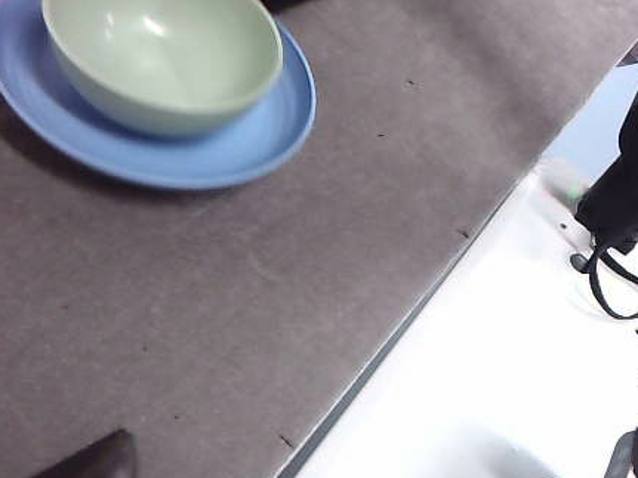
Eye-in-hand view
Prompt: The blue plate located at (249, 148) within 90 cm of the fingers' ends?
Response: Yes

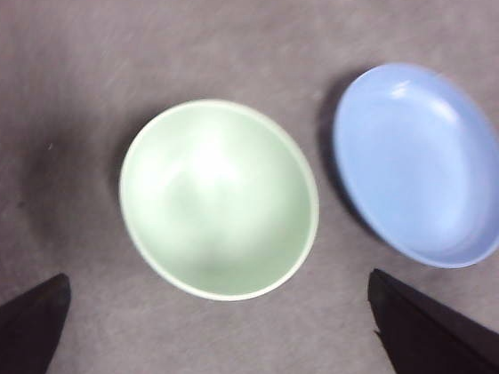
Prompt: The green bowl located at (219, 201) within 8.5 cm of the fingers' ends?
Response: No

